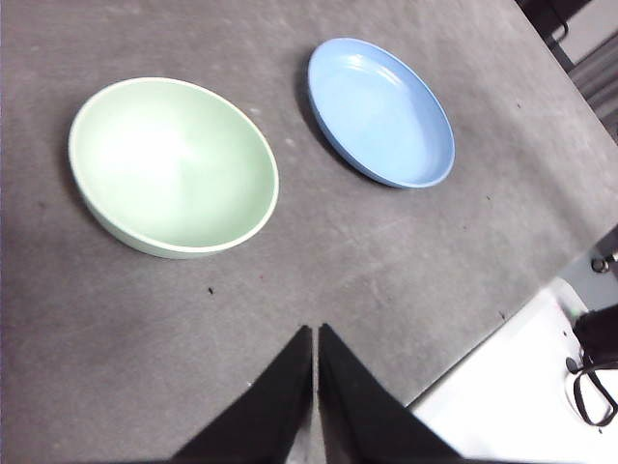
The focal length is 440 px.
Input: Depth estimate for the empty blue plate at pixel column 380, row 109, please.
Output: 523 millimeters
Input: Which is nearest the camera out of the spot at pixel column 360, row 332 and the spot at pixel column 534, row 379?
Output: the spot at pixel column 360, row 332
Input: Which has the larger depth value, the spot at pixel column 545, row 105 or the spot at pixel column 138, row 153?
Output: the spot at pixel column 545, row 105
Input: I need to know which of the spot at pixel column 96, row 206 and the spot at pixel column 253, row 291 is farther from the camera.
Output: the spot at pixel column 253, row 291
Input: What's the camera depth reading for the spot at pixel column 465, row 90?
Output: 661 millimeters
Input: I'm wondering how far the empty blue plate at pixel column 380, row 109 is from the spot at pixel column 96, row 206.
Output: 365 millimeters
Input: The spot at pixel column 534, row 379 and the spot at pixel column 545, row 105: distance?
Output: 536 millimeters
